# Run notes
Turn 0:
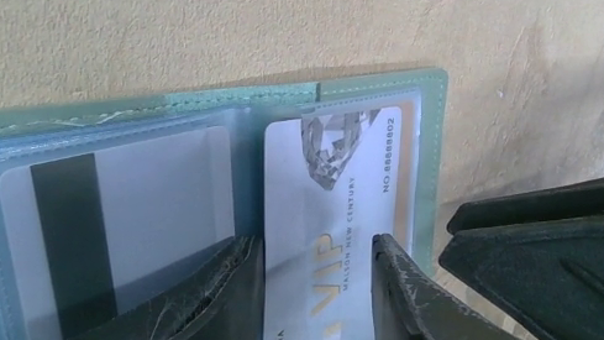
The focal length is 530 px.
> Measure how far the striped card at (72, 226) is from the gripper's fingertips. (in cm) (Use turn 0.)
6.2 centimeters
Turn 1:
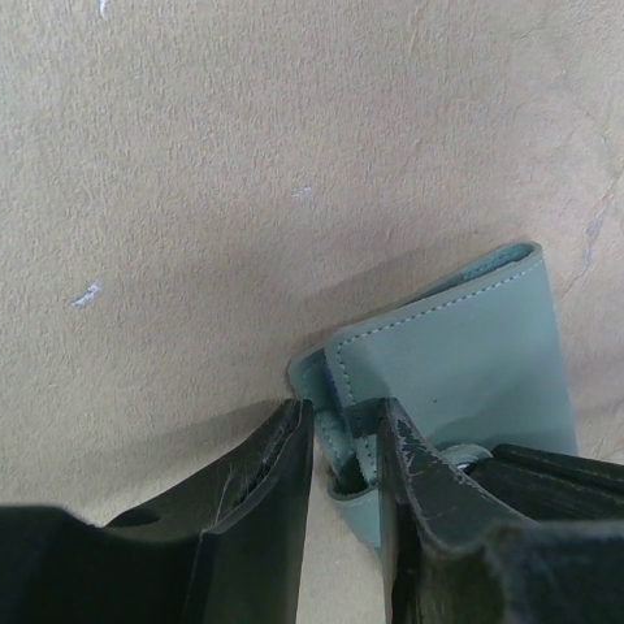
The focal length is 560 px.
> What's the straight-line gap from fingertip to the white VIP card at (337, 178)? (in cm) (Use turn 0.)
2.5 centimeters
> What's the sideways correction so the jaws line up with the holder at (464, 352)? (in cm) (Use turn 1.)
3.3 centimeters to the right
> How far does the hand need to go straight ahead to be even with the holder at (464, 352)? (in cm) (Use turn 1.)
1.6 centimeters
